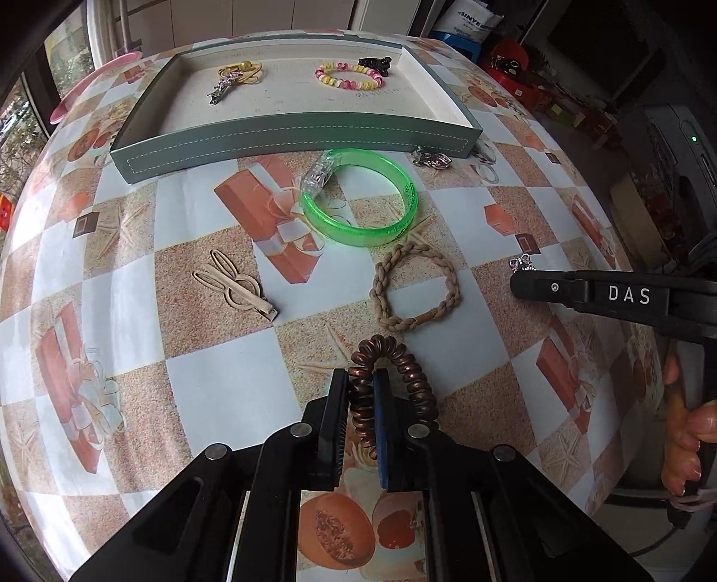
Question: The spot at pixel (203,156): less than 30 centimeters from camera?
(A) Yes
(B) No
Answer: A

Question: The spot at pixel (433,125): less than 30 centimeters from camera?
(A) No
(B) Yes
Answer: B

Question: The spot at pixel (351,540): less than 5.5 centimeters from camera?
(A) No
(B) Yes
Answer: A

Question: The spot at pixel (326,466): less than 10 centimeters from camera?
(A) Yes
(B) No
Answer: A

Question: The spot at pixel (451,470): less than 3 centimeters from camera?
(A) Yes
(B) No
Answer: B

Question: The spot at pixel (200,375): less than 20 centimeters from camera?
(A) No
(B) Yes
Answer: B

